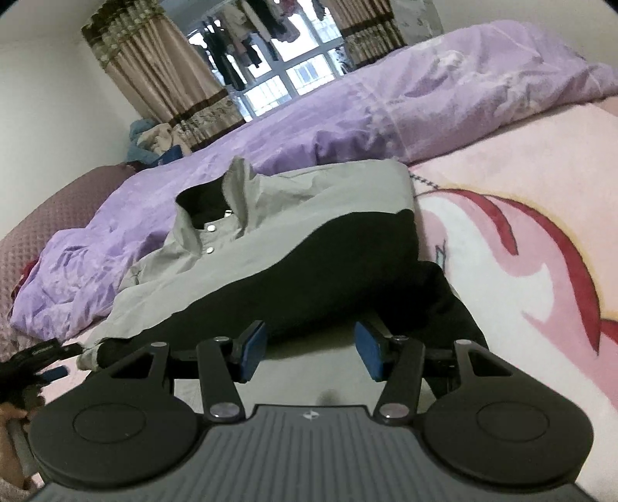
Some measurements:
How far into the scene is the pink blanket @ (x=522, y=232), counting from the camera? No need to be exact.
Roughly 19 cm.
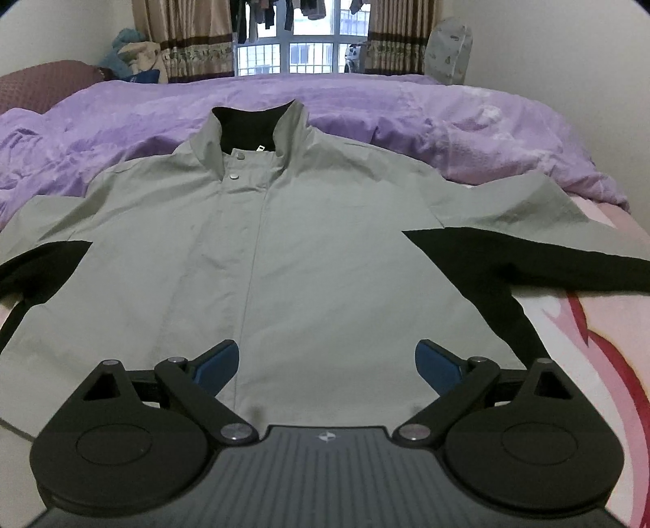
How far into the scene is the surface at (x=376, y=192), counting from the camera? No need to be exact.
Roughly 35 cm.
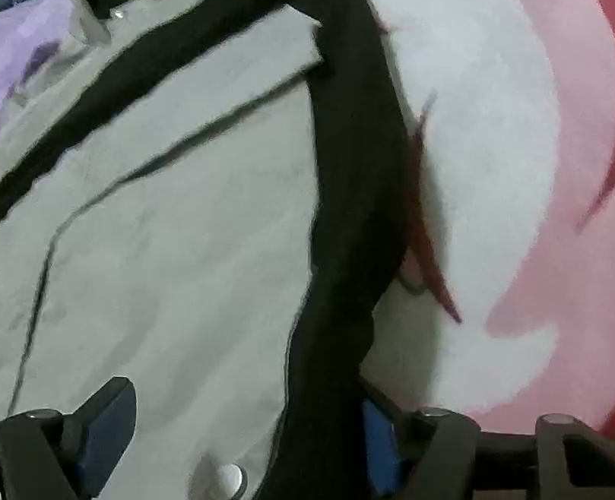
How far into the scene is the surface at (x=109, y=308), counting from the camera? No need to be exact.
Roughly 26 cm.
